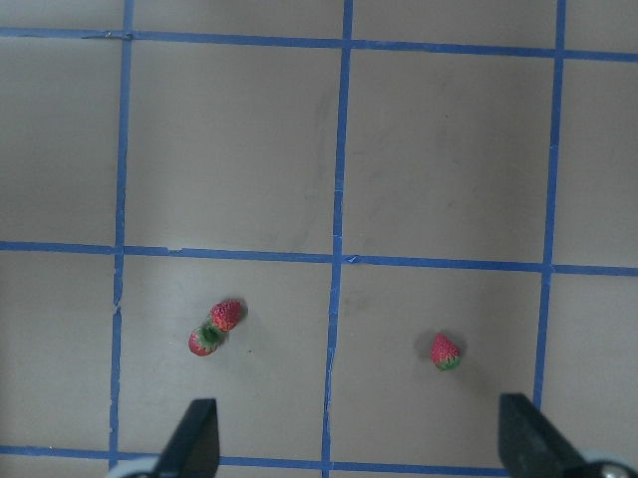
Q1. If you want to line up with the strawberry at <446, 354>, is it a left or a right move?
A1. Right.

